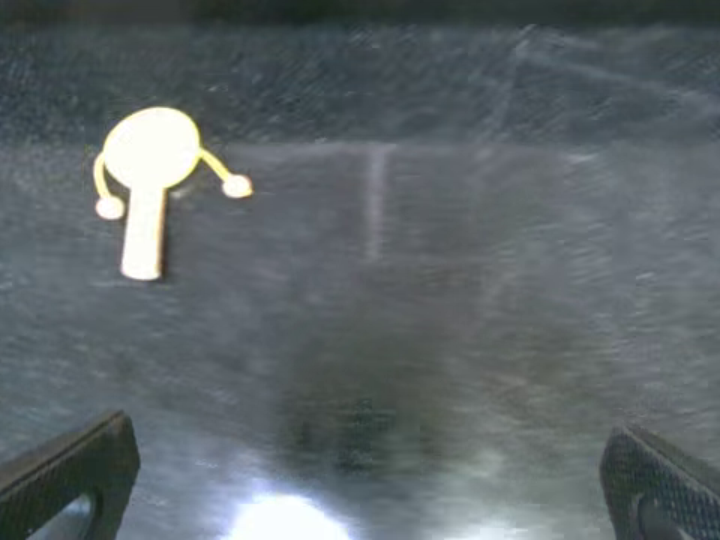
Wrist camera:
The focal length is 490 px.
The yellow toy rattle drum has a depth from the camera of 27 cm.
